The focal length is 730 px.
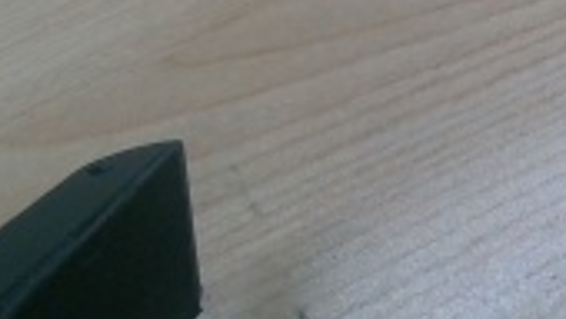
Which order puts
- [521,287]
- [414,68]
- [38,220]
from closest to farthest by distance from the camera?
[38,220], [521,287], [414,68]

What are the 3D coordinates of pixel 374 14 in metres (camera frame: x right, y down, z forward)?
(0.018, -0.028, 0.138)

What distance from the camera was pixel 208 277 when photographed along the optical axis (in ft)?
0.412

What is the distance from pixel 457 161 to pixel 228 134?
0.136 feet

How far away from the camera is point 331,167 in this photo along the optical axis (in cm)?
12.7

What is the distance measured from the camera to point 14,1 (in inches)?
6.29

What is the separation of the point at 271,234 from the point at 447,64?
0.044m

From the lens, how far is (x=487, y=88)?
0.126m

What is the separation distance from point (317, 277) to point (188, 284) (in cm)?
3.0

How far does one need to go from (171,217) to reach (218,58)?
58 mm

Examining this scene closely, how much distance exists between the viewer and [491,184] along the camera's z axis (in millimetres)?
119

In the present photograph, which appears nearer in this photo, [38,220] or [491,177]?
[38,220]

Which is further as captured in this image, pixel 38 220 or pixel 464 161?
pixel 464 161

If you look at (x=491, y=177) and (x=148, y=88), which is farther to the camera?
(x=148, y=88)

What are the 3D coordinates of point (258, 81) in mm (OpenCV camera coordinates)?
(-4, -15, 138)

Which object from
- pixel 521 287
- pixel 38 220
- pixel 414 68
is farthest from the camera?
pixel 414 68

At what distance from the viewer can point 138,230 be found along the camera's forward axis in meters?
0.084

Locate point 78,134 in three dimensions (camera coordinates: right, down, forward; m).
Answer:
(-0.036, -0.005, 0.143)

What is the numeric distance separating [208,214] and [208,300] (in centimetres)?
1.5

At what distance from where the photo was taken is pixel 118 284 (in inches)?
3.17

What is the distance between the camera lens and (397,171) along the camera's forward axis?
0.124 metres

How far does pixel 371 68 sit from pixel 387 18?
0.011 metres

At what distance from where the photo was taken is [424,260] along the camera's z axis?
117mm
